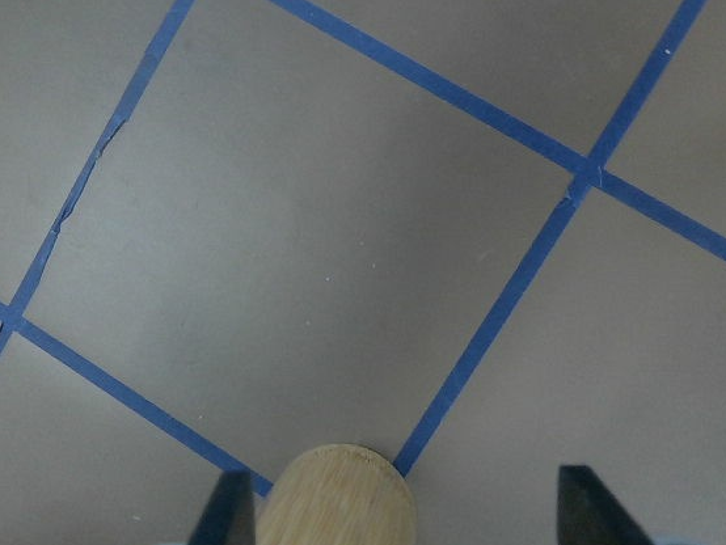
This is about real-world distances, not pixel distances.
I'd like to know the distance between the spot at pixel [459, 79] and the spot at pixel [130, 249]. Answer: 20.7 centimeters or so.
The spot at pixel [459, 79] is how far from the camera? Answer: I'd estimate 32.2 centimeters.
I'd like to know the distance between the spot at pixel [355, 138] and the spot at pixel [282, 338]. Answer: 11.8 centimeters
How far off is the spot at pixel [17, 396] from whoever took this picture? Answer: Around 36.5 centimeters.
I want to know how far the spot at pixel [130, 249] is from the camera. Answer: Maybe 35.1 centimeters.
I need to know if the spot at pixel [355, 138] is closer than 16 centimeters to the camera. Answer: No.
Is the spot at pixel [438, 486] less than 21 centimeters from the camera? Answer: No.
